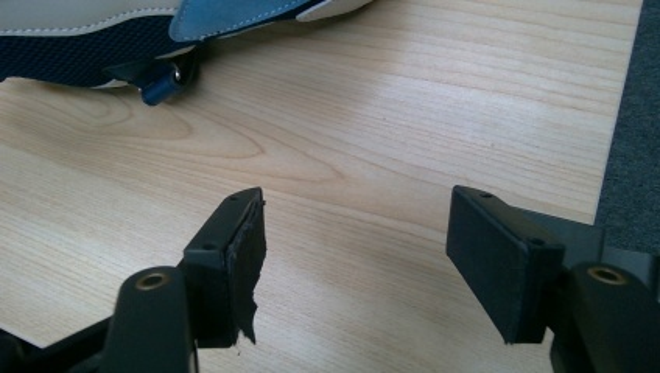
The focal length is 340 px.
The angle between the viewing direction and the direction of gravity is 14 degrees.
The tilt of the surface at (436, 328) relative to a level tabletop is 0 degrees.
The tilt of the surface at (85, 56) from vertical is 12 degrees.
